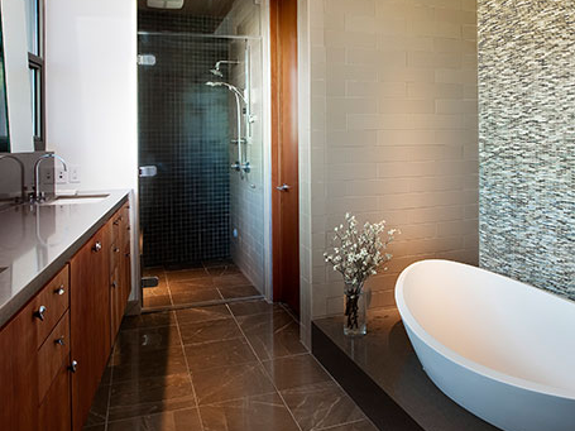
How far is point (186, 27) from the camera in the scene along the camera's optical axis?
14.0 ft

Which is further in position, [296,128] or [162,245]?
[162,245]

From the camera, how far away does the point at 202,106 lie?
4379mm

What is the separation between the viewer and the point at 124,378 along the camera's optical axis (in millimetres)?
2755

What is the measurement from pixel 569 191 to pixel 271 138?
2.07 metres

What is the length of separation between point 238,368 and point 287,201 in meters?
1.42

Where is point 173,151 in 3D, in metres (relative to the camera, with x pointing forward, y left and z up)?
(4.25, 0.98, 0.55)

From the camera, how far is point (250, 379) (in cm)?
275

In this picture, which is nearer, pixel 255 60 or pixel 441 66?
pixel 441 66

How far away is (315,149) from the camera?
3061 millimetres

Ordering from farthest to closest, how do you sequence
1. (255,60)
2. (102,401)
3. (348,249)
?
(255,60), (348,249), (102,401)

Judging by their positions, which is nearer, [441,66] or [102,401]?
[102,401]

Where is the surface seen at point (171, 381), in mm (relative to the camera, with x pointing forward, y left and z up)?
(2731, 644, -915)

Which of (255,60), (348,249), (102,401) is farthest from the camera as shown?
(255,60)

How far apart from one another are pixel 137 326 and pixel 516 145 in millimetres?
2848

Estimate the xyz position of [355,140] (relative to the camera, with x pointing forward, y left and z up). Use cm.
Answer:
(317, -43, 47)

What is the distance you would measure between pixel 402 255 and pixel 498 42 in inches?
60.0

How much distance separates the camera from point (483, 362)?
2694mm

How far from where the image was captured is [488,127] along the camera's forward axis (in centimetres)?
344

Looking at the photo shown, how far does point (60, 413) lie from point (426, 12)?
3.10m

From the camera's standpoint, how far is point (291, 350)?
3.15m

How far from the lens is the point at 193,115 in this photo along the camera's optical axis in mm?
4333

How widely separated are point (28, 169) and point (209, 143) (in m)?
1.65
